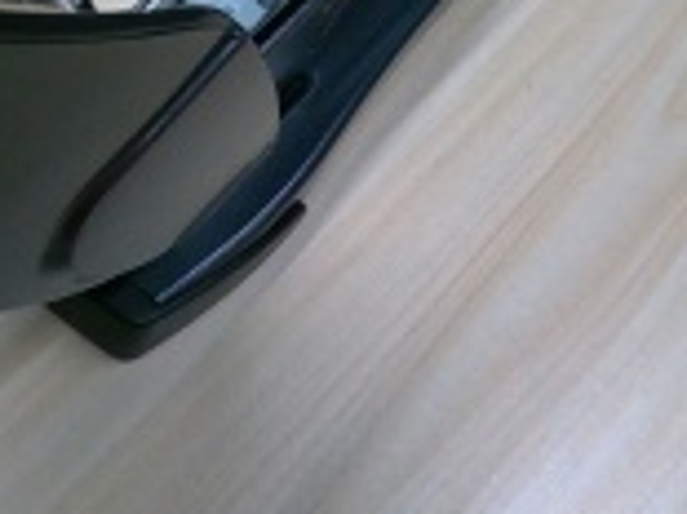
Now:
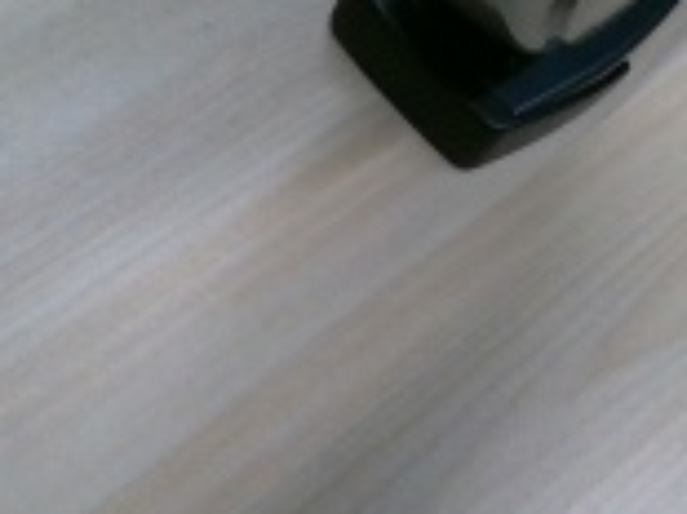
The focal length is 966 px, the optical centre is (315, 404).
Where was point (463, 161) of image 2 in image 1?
[123, 353]
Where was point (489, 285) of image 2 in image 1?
[170, 483]
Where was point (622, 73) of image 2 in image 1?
[295, 215]
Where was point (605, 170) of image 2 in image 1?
[292, 323]
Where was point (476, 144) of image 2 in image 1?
[129, 337]
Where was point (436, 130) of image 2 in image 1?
[88, 324]
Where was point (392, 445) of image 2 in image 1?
out of view
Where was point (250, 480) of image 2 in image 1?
out of view
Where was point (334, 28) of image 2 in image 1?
out of view
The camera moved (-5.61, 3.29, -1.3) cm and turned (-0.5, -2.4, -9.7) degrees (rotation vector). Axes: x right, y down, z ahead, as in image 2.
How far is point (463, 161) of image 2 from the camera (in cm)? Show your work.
Match in image 1: (123, 353)
Lens distortion: small
Without the rotation = (123, 353) rotated by (0.5, 2.4, 9.7) degrees = (176, 317)
Shift in x = 176 − 463 = -287 px
Pixels from centre = 176 − 315 = -139 px
Depth = (focal length × move right − pixels from centre × move ahead) ÷ shift = (966 × (-5.61) − (-139) × (-1.3)) ÷ (-287) = (-5419.26 − 180.7) ÷ (-287) = -5599.96 ÷ (-287) = 19.5 cm
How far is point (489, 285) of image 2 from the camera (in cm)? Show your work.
Match in image 1: (170, 483)
Lens distortion: small
Without the rotation = (170, 483) rotated by (0.5, 2.4, 9.7) degrees = (201, 452)
Shift in x = 201 − 489 = -288 px
Pixels from centre = 201 − 315 = -114 px
Depth = (focal length × move right − pixels from centre × move ahead) ÷ shift = (966 × (-5.61) − (-114) × (-1.3)) ÷ (-288) = (-5419.26 − 148.2) ÷ (-288) = -5567.46 ÷ (-288) = 19.3 cm
